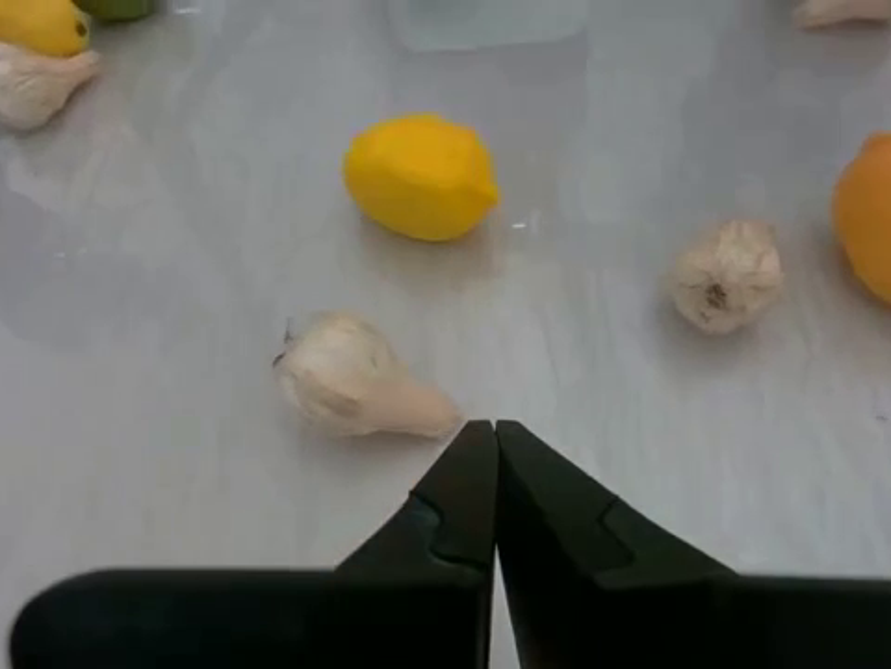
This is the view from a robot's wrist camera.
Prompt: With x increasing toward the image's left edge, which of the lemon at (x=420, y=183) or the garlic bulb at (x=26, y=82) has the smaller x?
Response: the lemon

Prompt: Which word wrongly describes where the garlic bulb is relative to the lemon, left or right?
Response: right

